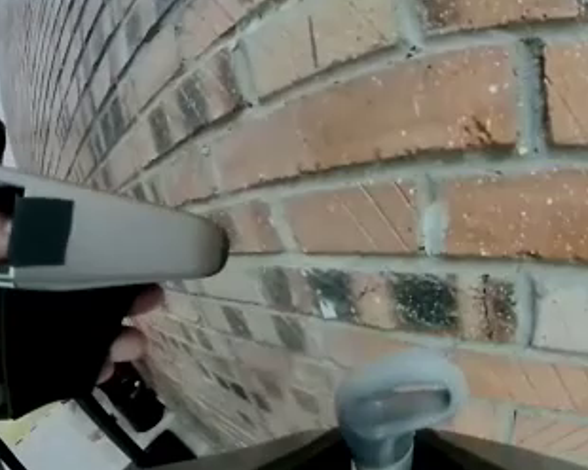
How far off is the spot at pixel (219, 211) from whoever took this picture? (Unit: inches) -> about 12 inches
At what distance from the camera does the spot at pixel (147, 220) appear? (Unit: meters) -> about 0.10 meters
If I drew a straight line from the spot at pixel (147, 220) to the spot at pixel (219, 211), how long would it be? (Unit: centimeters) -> about 20 centimeters
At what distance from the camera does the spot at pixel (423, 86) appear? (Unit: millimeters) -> about 131 millimeters
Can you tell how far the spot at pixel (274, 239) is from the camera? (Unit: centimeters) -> about 25 centimeters
